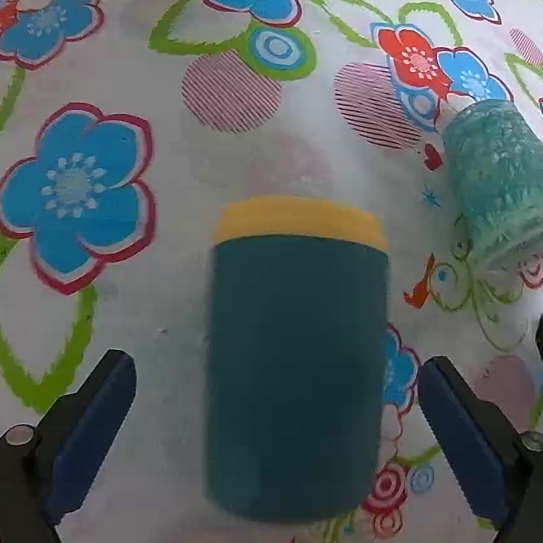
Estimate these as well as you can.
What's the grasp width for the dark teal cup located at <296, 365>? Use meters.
0.061 m
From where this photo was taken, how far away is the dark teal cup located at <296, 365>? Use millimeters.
111 mm
